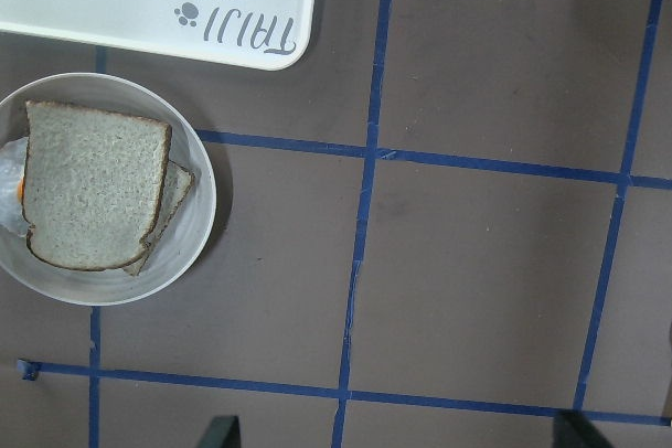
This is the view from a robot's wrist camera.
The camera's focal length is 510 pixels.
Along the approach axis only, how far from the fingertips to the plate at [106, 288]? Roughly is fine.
31 cm along the approach axis.
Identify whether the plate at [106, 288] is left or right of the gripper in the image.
Left, that's it.
